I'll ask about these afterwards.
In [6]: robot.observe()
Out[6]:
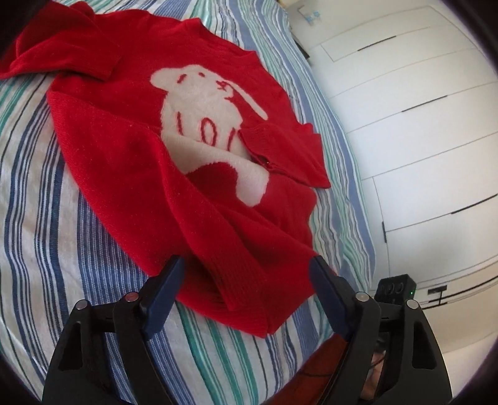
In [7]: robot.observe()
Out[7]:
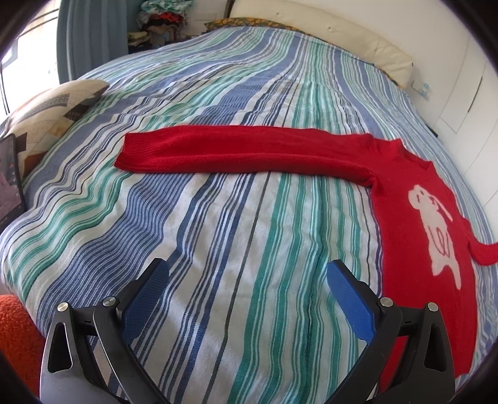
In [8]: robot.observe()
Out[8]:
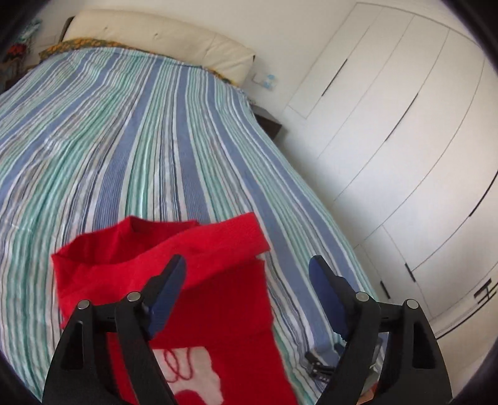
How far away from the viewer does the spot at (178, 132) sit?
67.8 centimeters
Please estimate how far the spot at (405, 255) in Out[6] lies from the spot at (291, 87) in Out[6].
124.3 centimeters
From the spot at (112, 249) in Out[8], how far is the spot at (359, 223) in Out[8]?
146.7 centimeters
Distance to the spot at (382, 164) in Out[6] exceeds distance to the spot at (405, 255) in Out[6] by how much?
17.8 centimeters
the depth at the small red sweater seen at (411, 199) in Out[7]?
24.1 centimeters
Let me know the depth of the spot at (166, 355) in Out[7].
8.2 centimeters
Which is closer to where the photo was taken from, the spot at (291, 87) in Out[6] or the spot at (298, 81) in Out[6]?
The spot at (291, 87) in Out[6]
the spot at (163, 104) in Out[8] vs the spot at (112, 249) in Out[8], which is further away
The spot at (163, 104) in Out[8]
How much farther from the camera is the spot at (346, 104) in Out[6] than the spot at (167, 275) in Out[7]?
122.7 centimeters
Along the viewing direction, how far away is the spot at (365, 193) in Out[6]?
119.6 centimeters
